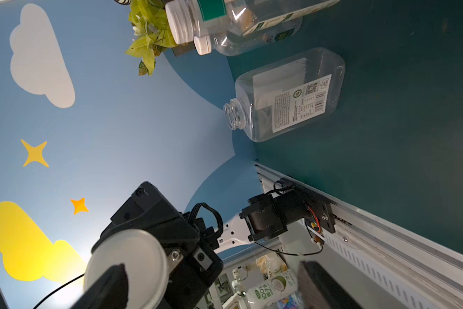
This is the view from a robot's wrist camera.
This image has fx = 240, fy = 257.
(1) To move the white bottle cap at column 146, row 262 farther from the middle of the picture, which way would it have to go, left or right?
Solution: left
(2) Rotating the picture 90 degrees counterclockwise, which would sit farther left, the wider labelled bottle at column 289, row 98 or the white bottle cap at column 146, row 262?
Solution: the wider labelled bottle
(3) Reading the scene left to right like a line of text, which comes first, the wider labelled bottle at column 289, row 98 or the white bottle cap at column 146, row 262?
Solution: the white bottle cap
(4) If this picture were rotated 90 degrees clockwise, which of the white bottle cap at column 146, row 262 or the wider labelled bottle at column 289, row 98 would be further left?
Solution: the white bottle cap
